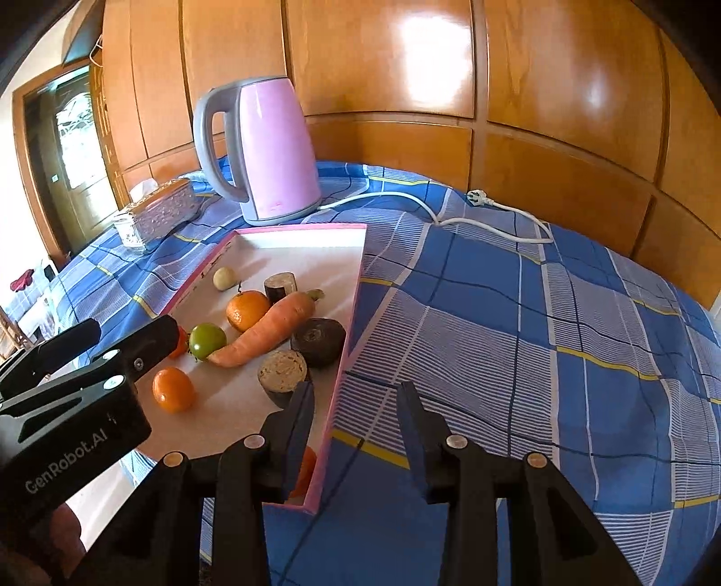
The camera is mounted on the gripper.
The breadth of the carrot at pixel (296,308) is about 25 millimetres.
As for the green tomato at pixel (208,338) and the small pale round fruit at pixel (224,277), the farther away is the small pale round fruit.
The carrot at pixel (296,308) and the pink electric kettle at pixel (271,157) differ in depth, and the closer of them is the carrot.
